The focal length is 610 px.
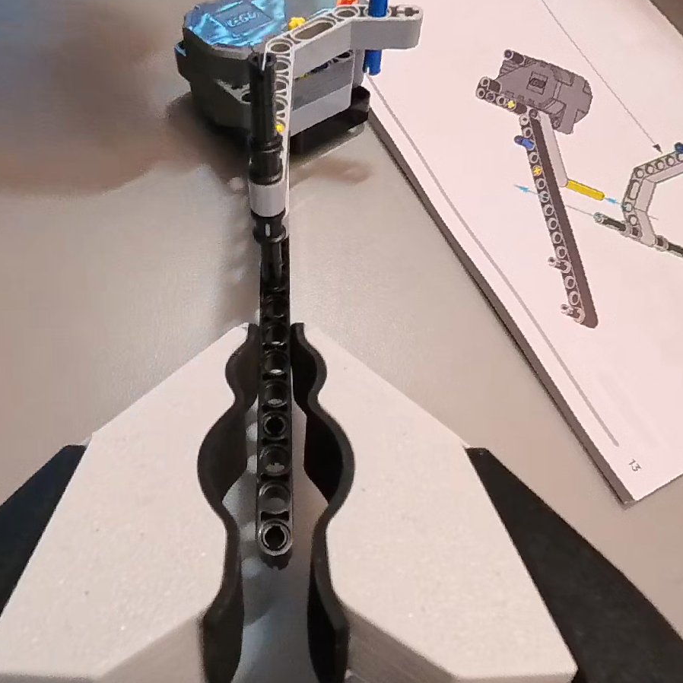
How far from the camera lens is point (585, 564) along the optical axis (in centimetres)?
7.8

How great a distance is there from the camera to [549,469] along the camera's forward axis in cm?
17.1

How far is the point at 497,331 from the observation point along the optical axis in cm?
18.7

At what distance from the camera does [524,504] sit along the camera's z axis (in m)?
0.087

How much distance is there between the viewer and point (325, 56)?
166 mm

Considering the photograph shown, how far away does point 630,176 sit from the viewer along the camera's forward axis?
0.721ft

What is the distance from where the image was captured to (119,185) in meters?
0.180

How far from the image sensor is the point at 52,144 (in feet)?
0.594

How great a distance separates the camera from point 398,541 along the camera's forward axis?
0.257 feet
